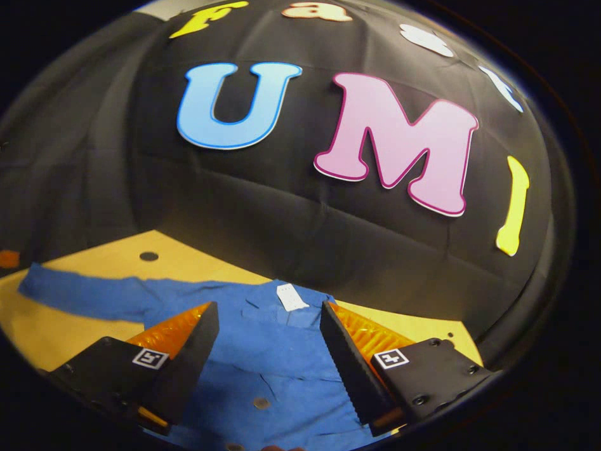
Prompt: how far away is the point at (128,197) from the camera in this shot
Tell me briefly.
Response: The point at (128,197) lies at roughly 20.2 in from the camera.

Prompt: I'm wondering how far the point at (115,115) is from the point at (124,218). Tell me briefly.
Response: distance from the point at (124,218) to the point at (115,115) is roughly 17.6 in

Prompt: How much distance separates the camera from the point at (137,176)? Tell me briefly.
Response: The depth of the point at (137,176) is 18.7 in.

Prompt: How much distance lies between the point at (128,197) and the point at (182,202), point to point? Tell me briefly.
Response: The point at (182,202) lies at a distance from the point at (128,197) of about 11.0 in.

Prompt: Please report the distance between the lens and the point at (115,115). Tell me briefly.
Response: The camera sees the point at (115,115) at a depth of 14.4 in.

Prompt: Tell me the distance from the viewpoint to the point at (169,345). Tell me briefly.
Response: The point at (169,345) lies at roughly 2.7 in from the camera.

Prompt: Give me the range from the camera to the point at (124,218). Tell me briefly.
Response: In camera coordinates, the point at (124,218) has a depth of 20.6 in.

